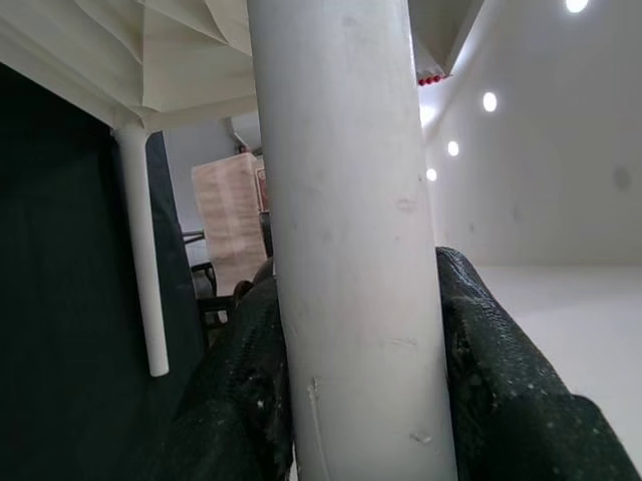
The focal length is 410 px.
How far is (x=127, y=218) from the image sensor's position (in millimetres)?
612

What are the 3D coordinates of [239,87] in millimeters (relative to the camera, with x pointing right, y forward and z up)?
(-100, 500, 182)

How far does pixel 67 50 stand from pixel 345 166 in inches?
16.89

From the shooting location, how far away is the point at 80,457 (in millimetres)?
442

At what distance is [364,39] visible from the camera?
2.46 inches

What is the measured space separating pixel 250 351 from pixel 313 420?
0.050 feet

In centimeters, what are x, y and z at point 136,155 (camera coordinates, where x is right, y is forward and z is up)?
(-27.1, 60.3, 11.9)

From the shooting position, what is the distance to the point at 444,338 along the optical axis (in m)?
0.07

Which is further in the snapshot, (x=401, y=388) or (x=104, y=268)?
(x=104, y=268)

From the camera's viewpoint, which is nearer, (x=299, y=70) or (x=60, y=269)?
(x=299, y=70)

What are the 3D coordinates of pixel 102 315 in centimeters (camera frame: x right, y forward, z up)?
(-27.9, 52.3, -10.1)

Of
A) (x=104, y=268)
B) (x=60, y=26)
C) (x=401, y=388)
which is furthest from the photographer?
(x=104, y=268)

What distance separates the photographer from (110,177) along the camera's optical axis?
59.3cm

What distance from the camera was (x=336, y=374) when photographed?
0.06m

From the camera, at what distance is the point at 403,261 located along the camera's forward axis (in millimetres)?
64

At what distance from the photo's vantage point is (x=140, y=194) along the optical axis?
0.61 metres

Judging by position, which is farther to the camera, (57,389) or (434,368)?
(57,389)

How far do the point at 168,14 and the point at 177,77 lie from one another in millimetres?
113

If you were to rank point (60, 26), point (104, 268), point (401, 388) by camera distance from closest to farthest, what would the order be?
point (401, 388) < point (60, 26) < point (104, 268)

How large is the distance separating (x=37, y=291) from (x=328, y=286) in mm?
475

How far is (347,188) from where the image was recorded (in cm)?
6.2

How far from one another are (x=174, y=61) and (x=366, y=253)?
0.43 meters
